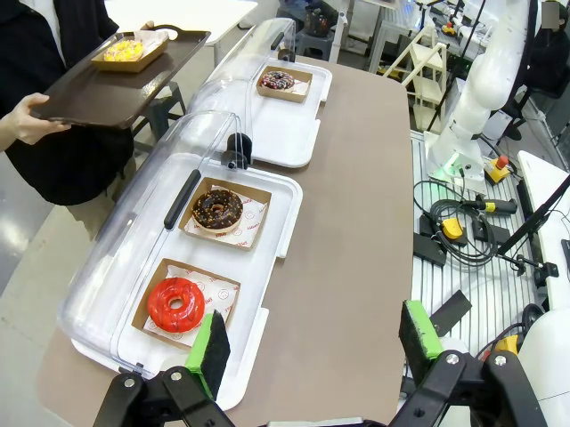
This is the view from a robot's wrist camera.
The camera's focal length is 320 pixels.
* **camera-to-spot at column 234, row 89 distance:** 58.6 cm
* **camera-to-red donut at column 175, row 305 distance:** 48.2 cm
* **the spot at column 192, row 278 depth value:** 52.7 cm
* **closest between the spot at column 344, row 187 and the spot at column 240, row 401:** the spot at column 240, row 401
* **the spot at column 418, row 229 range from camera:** 81.8 cm
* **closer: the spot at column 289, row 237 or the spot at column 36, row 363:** the spot at column 289, row 237
